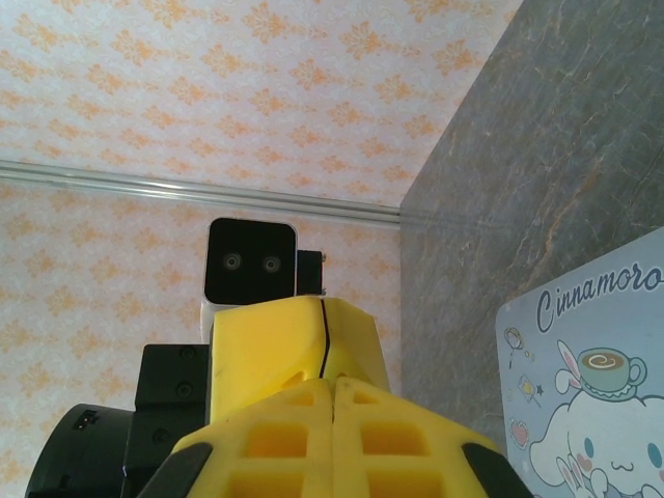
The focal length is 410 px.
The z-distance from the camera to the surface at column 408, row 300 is seventy-three centimetres.
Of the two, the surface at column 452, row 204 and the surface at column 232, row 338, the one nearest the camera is the surface at column 232, row 338.
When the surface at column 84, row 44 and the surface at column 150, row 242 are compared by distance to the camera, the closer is the surface at column 84, row 44.
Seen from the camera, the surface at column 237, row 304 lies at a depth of eighteen centimetres.
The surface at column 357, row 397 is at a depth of eight centimetres.
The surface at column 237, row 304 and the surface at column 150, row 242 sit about seventy-four centimetres from each other.
